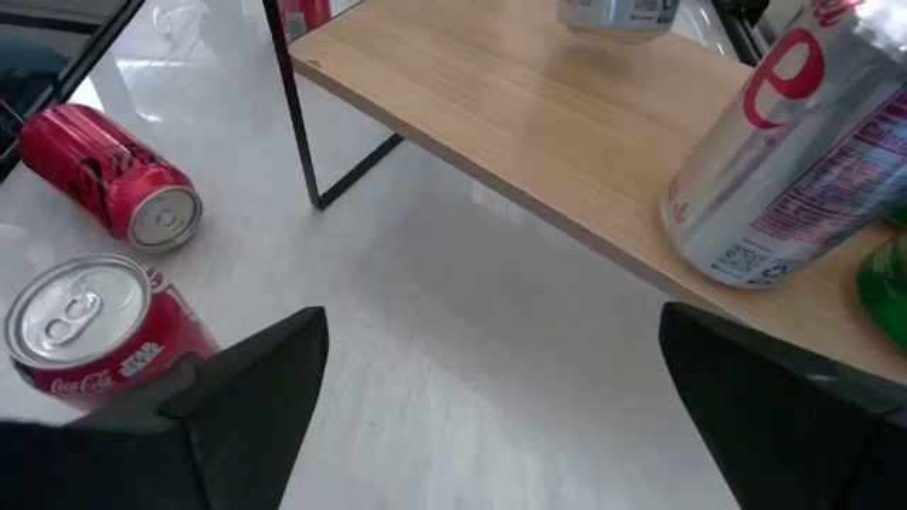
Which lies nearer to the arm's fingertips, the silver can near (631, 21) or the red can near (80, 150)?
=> The silver can, it's closer.
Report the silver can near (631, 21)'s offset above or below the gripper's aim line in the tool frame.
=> Move the gripper 0.089 m up.
